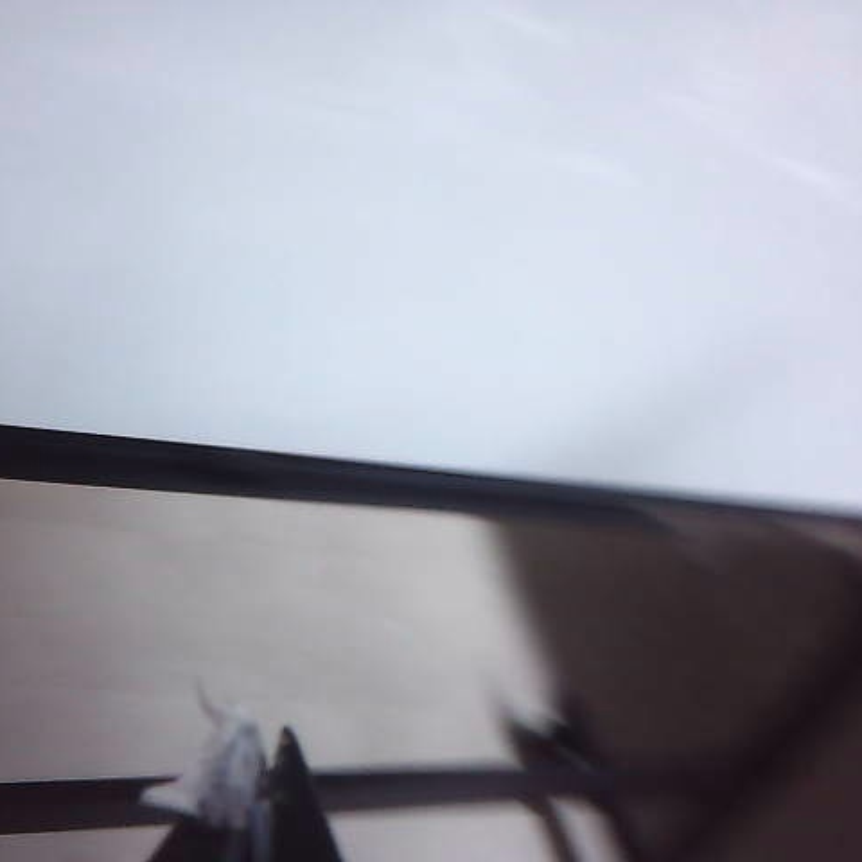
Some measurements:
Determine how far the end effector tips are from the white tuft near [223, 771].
roughly 1.0 cm
